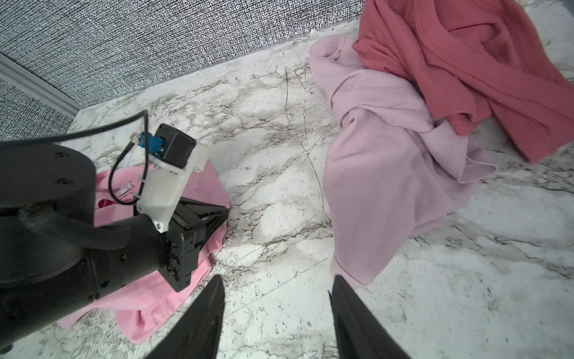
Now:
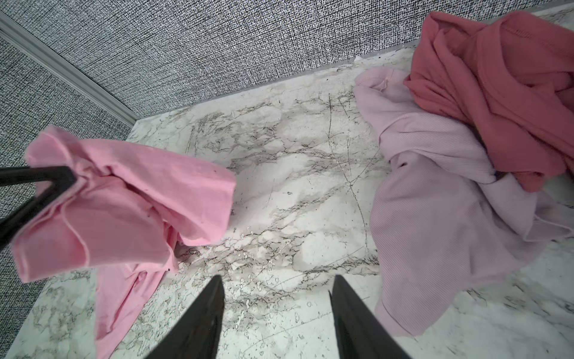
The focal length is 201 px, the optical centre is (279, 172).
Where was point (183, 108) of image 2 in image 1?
[133, 92]
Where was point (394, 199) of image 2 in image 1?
[344, 157]
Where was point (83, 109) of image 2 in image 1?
[7, 97]
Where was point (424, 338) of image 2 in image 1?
[378, 288]
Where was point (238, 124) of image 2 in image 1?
[193, 104]
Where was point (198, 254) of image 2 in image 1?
hidden
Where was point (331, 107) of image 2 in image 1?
[287, 80]
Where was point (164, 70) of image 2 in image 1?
[105, 48]
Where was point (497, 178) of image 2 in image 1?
[434, 126]
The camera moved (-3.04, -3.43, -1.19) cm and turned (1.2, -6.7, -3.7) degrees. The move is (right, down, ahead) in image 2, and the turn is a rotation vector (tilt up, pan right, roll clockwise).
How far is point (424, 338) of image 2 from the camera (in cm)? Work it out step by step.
In image 1: (378, 288)
Lens distortion: small, but non-square pixels can throw off triangulation
Depth ≈ 20.5 cm
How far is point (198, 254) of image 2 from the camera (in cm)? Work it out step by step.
In image 1: hidden, so can't triangulate
Depth ≈ 36.7 cm
